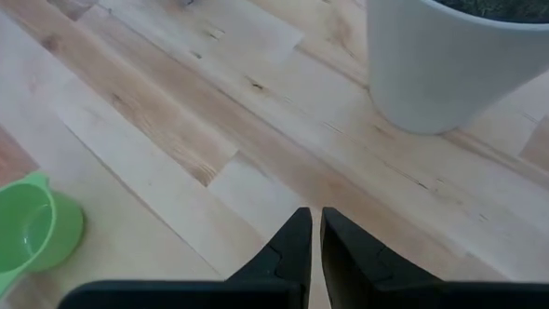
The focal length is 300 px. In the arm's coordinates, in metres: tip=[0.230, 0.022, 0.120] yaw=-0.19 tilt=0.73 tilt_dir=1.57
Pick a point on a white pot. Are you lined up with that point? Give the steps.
White pot: at (453, 59)
Going straight down, the gripper lands at: (330, 252)
Gap right in the picture ≈ 0.067 m
Gap up in the picture ≈ 0.082 m
Picture right, in the arm's axes = (cos(yaw), sin(yaw)) = (cos(-0.19), sin(-0.19)) = (0.982, -0.189)
Picture up, in the arm's axes = (-sin(yaw), cos(yaw)) = (0.189, 0.982)
Move = gap right · picture right + gap up · picture up = 0.067 · (0.982, -0.189) + 0.082 · (0.189, 0.982) = (0.081, 0.068) m
Target = tip + move = (0.230, 0.022) + (0.081, 0.068) = (0.311, 0.090) m
Length of the move = √(0.081² + 0.068²) = 0.106 m
Lined up (within 0.02 m)? 0.106 ≥ 0.02, so no
